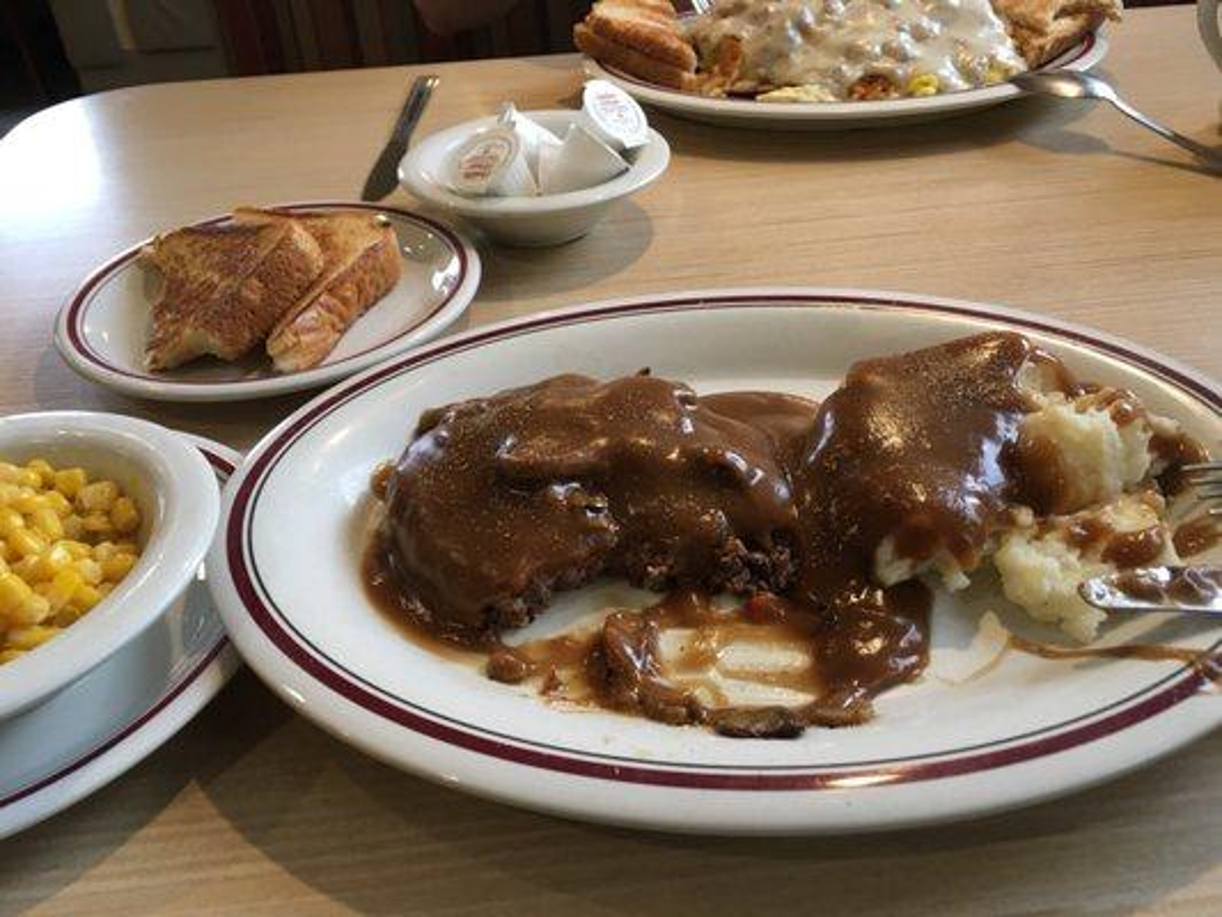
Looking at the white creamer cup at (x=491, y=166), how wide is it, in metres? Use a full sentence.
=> In reality, the white creamer cup at (x=491, y=166) is 0.036 metres wide.
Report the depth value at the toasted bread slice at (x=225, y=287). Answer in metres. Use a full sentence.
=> The toasted bread slice at (x=225, y=287) lies at roughly 0.664 metres from the camera.
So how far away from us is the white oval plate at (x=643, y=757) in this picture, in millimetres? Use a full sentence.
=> Looking through the camera, the white oval plate at (x=643, y=757) is about 472 millimetres away.
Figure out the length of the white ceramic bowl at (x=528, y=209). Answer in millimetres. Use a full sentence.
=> The physical length of the white ceramic bowl at (x=528, y=209) comes to roughly 108 millimetres.
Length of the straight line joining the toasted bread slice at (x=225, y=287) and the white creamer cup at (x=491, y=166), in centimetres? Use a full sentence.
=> Between the toasted bread slice at (x=225, y=287) and the white creamer cup at (x=491, y=166), the distance is 12.7 centimetres.
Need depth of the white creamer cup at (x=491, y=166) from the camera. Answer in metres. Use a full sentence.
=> Looking through the camera, the white creamer cup at (x=491, y=166) is about 0.718 metres away.
